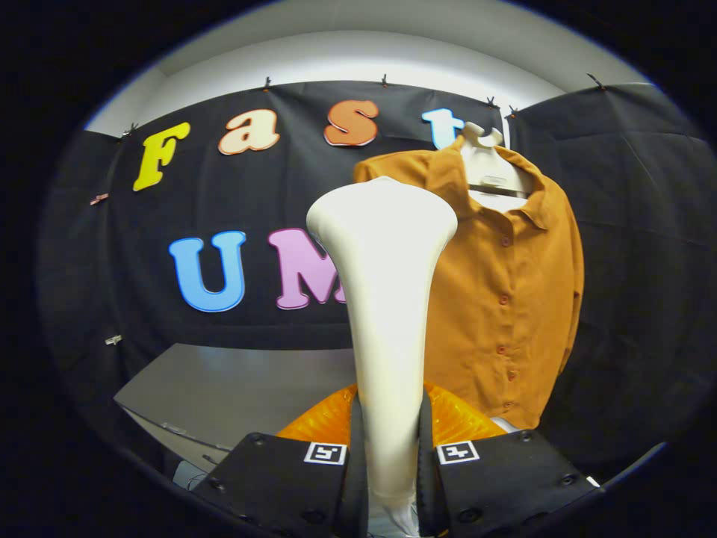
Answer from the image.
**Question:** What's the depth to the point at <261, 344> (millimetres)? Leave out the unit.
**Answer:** 812

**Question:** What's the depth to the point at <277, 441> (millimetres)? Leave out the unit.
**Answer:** 64

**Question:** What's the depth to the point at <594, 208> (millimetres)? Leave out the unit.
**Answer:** 501

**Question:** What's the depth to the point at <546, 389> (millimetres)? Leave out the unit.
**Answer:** 319

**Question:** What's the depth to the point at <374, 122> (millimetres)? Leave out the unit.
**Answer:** 775

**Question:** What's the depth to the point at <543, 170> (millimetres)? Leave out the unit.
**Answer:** 716

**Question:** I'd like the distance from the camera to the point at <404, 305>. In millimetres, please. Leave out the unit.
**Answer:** 108

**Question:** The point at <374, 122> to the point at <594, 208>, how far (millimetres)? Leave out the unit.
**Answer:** 868

